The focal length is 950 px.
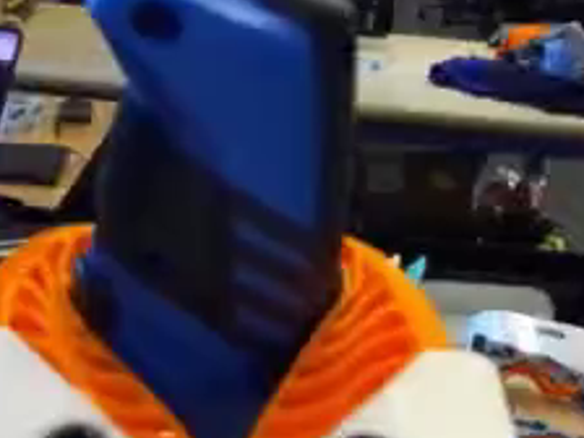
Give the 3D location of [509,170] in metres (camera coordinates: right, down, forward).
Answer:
(0.651, -0.147, 2.955)

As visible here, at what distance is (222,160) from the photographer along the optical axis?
158 millimetres

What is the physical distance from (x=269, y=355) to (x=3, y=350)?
0.148 ft

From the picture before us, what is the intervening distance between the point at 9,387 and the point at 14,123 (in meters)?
1.664

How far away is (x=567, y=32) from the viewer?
7.979 ft

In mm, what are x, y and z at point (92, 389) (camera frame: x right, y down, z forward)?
(-31, 27, 148)

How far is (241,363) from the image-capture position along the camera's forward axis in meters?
0.166

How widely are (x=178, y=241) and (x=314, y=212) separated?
24mm

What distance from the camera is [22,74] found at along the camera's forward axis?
2.068m

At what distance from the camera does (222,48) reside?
152mm

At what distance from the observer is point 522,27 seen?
260.9 cm

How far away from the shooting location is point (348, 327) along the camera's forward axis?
0.540 ft

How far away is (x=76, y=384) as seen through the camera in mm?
148

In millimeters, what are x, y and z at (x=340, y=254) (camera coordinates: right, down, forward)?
(8, 6, 165)

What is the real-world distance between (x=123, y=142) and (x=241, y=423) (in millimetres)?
53

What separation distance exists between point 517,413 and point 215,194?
0.706 metres

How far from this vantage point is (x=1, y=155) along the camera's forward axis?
1550 mm
